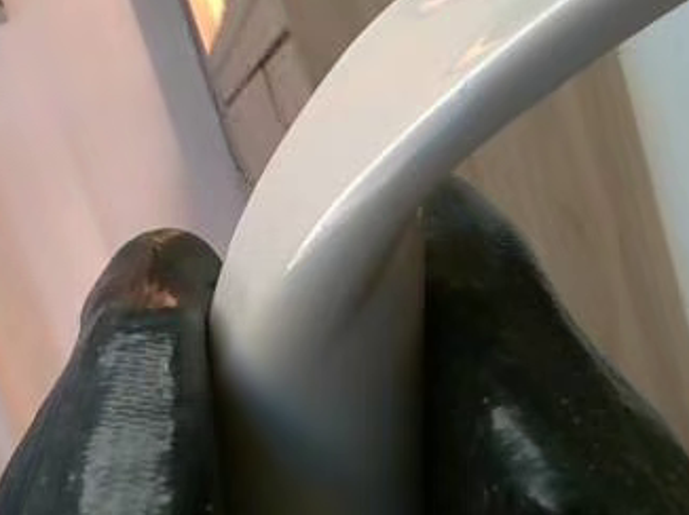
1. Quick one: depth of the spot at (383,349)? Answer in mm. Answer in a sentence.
From the lens, the spot at (383,349) is about 68 mm away.
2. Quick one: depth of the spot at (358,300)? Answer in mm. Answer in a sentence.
From the lens, the spot at (358,300) is about 65 mm away.
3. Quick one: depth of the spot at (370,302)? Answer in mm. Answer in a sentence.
From the lens, the spot at (370,302) is about 65 mm away.
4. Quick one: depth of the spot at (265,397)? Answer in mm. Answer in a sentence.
From the lens, the spot at (265,397) is about 68 mm away.
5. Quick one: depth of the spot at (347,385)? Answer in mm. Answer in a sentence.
From the lens, the spot at (347,385) is about 67 mm away.
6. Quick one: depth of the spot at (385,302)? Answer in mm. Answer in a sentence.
From the lens, the spot at (385,302) is about 67 mm away.
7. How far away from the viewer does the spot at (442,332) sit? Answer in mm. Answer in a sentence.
By my estimate, the spot at (442,332) is 72 mm from the camera.
